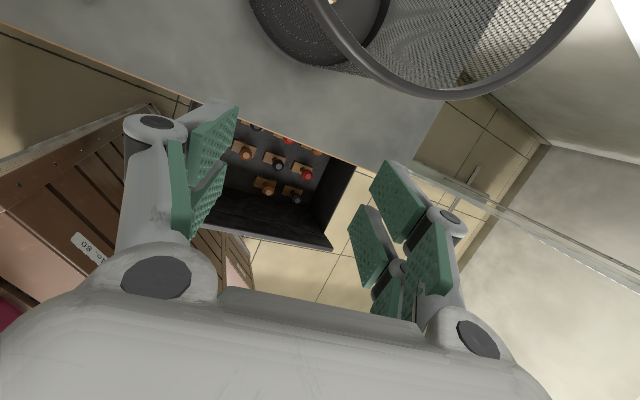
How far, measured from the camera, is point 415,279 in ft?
0.26

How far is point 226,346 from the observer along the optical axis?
0.098 feet

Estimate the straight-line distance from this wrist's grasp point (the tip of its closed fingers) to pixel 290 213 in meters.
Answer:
0.61

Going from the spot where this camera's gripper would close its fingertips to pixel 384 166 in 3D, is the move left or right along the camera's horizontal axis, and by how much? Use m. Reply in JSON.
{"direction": "right", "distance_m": 0.043}

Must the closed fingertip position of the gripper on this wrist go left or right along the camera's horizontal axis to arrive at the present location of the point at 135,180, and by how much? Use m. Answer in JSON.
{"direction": "left", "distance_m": 0.033}

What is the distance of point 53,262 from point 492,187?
7.353 ft

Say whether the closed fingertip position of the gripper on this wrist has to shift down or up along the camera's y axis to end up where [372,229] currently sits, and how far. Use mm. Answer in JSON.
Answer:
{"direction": "down", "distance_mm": 21}

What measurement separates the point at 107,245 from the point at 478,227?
2.29 m

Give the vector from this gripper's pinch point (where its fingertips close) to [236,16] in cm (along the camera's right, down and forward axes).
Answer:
(-10.4, -24.4, 21.9)

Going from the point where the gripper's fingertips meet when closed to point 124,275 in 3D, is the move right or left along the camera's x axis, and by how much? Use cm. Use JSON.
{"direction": "left", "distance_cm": 1.6}

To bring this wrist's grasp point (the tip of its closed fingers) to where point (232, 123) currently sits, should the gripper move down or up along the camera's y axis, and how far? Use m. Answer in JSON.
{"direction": "up", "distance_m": 0.028}

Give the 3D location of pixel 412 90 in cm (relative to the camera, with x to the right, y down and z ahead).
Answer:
(5.9, -7.0, 16.3)

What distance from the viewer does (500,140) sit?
5.565 ft

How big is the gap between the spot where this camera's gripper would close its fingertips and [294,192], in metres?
0.61

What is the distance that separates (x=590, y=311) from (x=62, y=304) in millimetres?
2185

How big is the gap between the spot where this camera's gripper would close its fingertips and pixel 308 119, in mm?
340

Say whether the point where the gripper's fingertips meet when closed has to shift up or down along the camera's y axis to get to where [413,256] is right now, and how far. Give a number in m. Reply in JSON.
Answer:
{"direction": "down", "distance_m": 0.027}

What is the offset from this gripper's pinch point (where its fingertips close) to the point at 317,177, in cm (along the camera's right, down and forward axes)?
(0.2, -6.3, 65.8)

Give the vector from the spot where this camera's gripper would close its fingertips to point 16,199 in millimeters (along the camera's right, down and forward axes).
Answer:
(-326, 6, 153)

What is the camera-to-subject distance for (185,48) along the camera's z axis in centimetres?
34.4
